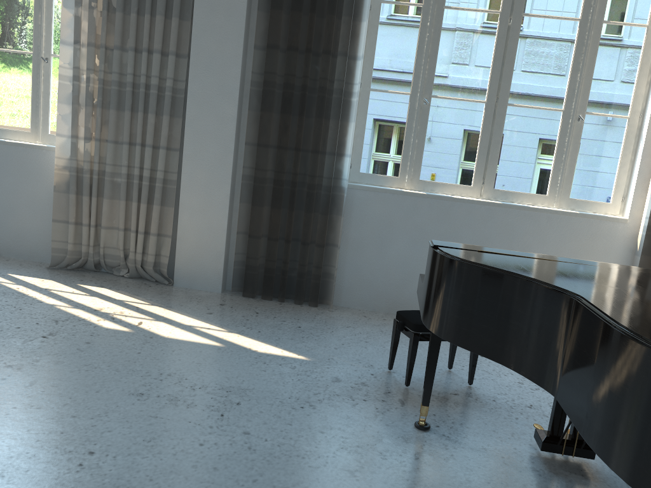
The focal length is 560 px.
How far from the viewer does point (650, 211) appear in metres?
3.74

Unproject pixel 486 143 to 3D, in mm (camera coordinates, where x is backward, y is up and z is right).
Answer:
(-4031, 772, 1148)

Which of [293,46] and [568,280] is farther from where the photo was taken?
[293,46]

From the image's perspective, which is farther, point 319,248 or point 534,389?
point 319,248

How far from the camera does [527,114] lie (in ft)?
13.0

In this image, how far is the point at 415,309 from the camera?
4.18 metres

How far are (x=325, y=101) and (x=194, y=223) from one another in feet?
4.28

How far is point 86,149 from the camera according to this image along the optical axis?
417 centimetres

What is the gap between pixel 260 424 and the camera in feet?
7.58

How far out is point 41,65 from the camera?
4.32 m

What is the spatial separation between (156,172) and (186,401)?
7.40 ft

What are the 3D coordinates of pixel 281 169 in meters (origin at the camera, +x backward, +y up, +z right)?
(-4.00, 0.58, -0.31)

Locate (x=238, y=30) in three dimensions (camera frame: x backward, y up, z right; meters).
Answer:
(-3.90, 1.52, -0.60)

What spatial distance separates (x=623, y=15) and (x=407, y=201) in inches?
74.7

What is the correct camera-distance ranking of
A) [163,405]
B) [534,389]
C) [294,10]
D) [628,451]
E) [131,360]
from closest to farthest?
1. [628,451]
2. [163,405]
3. [131,360]
4. [534,389]
5. [294,10]

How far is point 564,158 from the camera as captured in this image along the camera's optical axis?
3.97 metres

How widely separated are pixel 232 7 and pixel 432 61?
1437mm

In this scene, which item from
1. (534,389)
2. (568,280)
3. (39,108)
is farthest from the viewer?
(39,108)

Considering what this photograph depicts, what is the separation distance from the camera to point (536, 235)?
3.99 m

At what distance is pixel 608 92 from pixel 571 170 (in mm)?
573

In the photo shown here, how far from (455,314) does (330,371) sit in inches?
46.0

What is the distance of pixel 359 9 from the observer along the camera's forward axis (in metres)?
3.88

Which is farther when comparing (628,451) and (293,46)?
(293,46)
